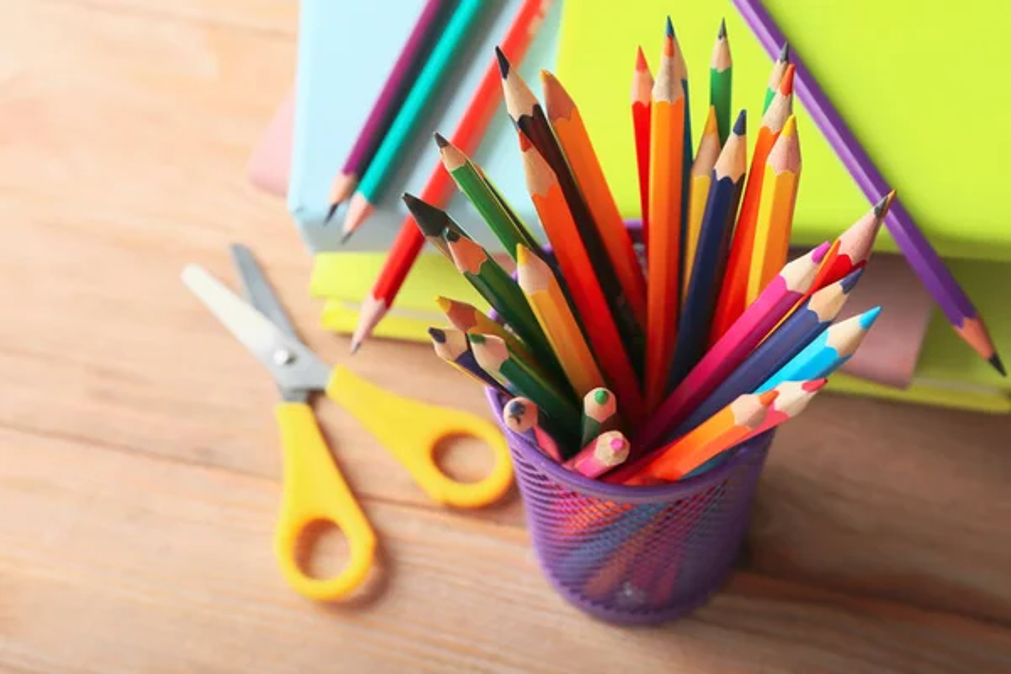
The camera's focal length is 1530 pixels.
wondering how long the scissors is
Tell me briefly.

close to 0.14 metres

Depth reading at the colored pencil seen at (663, 224)? Answer in a sentence.

It's 0.43 metres away.

Compare the scissors with the blue pencil seen at (711, 255): which one is closer to the camera? Answer in a sentence.

The blue pencil is the nearer one.

Measure the width of the scissors from the image. Tell me briefly.

Maybe 0.07 metres.

Tell me how far into the scene the pink pencil seen at (733, 346) sits, measured from the camera. Answer in a sentence.

It's 0.41 metres away.

